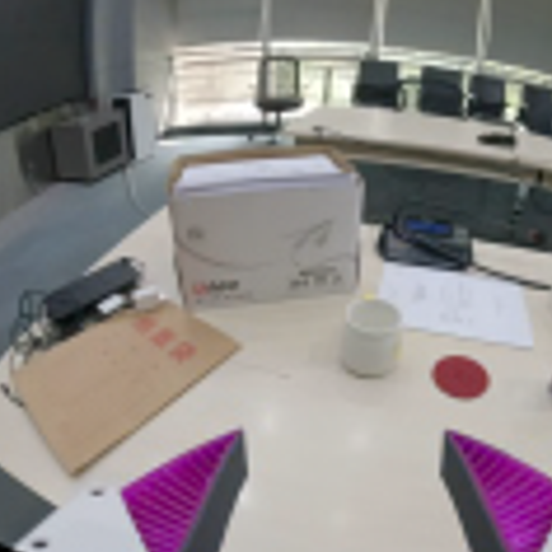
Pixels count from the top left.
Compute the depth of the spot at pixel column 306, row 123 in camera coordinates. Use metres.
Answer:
approx. 2.077m
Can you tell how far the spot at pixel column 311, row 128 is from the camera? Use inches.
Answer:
approx. 77.9in
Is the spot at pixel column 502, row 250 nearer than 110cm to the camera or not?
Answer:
yep
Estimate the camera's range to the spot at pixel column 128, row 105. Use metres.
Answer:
approx. 3.850m
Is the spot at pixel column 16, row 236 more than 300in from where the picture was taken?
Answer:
nope
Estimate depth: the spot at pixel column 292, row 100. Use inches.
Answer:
approx. 168.9in
